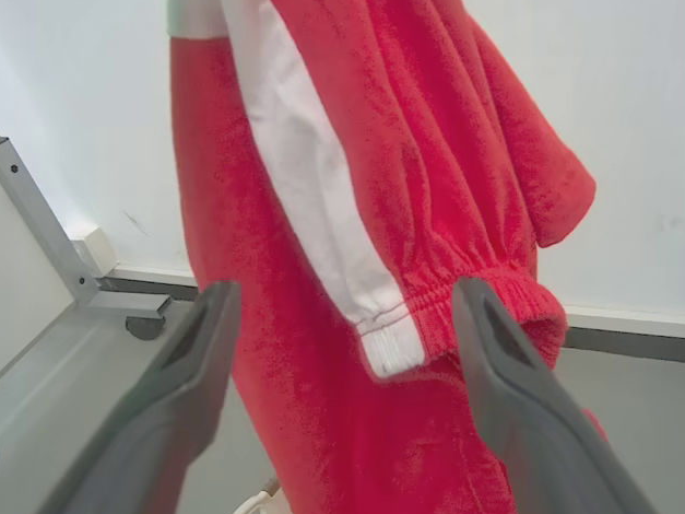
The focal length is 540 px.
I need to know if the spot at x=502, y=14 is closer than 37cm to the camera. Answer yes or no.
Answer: no
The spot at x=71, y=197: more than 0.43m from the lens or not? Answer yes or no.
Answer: yes
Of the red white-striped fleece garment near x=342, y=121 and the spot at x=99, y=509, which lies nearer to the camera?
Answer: The spot at x=99, y=509 is nearer.
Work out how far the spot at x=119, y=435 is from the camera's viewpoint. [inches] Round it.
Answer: 3in.
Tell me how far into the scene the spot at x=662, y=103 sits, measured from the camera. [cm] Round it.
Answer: Its depth is about 51cm.
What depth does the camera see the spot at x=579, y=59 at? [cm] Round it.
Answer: 52cm.
